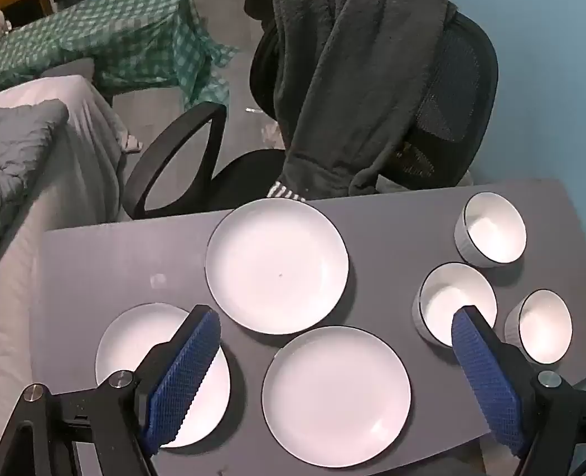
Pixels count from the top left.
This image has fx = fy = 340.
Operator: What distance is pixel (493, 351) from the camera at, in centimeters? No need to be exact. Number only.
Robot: 8
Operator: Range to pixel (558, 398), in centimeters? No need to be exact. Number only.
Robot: 6
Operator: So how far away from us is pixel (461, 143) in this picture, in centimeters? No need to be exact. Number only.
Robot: 45
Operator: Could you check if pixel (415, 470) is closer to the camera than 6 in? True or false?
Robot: False.
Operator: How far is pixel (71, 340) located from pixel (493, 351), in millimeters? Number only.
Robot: 458
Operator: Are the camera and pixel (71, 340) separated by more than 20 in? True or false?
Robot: False.
